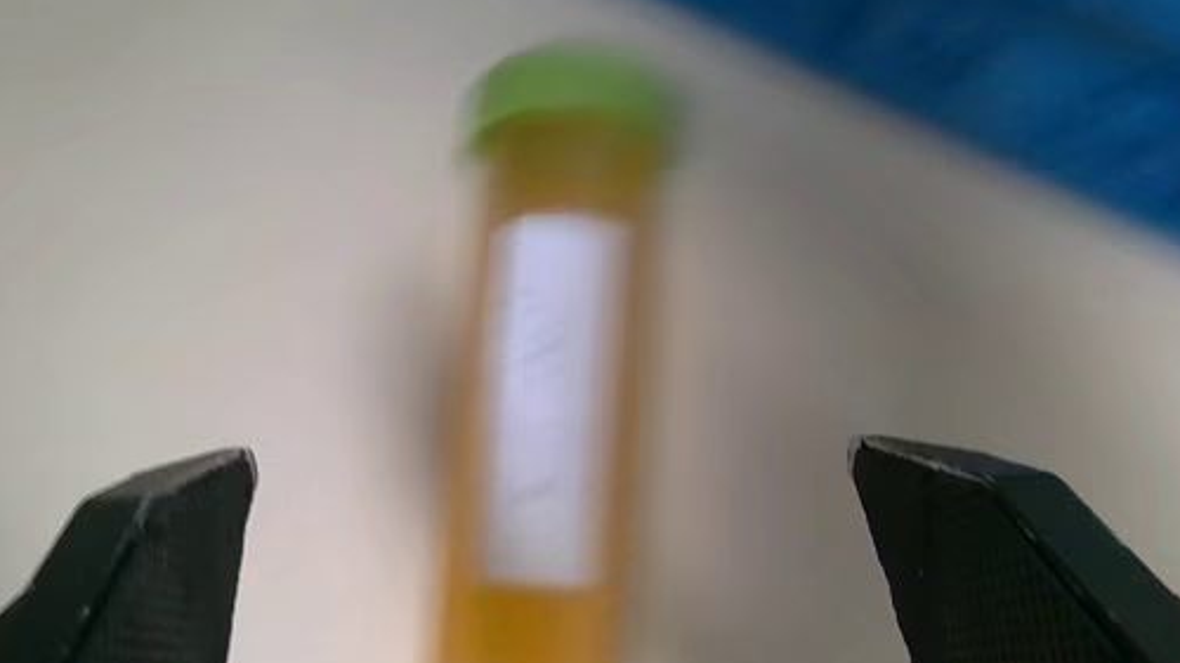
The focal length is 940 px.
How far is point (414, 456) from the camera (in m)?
0.161
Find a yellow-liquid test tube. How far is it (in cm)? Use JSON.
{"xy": [569, 116], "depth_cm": 14.3}
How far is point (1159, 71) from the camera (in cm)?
14.5
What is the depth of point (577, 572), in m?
0.133
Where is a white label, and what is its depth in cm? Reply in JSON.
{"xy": [560, 263], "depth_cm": 13.9}
